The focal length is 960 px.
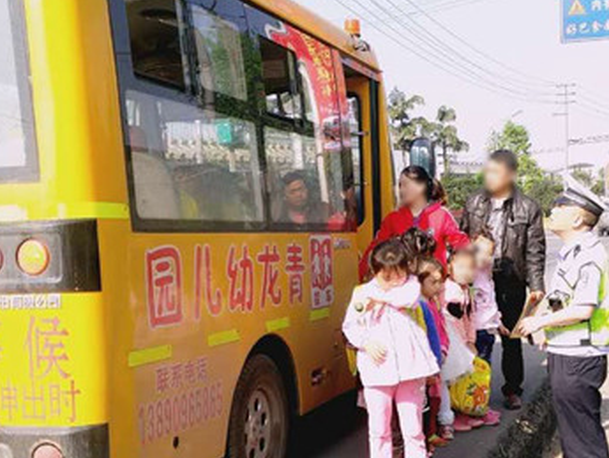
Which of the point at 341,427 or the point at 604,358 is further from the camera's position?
the point at 341,427

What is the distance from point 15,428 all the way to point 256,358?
1.82m

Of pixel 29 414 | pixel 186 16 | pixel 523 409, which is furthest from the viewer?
pixel 523 409

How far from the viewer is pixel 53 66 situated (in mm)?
3960

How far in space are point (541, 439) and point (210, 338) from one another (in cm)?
369

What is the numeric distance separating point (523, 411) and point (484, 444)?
3.68ft

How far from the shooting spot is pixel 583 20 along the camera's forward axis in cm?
2403

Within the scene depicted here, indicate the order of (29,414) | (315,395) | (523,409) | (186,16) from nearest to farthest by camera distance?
(29,414) → (186,16) → (315,395) → (523,409)

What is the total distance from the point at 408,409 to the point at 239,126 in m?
1.84

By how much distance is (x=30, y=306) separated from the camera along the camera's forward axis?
3.92 meters

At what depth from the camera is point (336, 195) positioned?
7.11 metres

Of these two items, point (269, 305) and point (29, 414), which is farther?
point (269, 305)

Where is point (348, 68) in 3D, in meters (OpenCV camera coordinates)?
(0.35, -1.26, 7.74)

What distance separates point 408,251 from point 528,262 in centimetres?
235

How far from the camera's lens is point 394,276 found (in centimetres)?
537

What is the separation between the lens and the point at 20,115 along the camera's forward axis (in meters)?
3.98

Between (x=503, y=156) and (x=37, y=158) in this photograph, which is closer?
(x=37, y=158)

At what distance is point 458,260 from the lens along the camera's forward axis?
692cm

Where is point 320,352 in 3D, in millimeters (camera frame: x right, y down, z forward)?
(109, 841, 6492)

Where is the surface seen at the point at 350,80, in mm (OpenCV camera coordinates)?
(378, -1206, 7999)

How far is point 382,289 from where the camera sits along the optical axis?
539cm

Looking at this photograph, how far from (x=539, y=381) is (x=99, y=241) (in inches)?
242

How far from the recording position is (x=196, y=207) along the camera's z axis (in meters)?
4.88
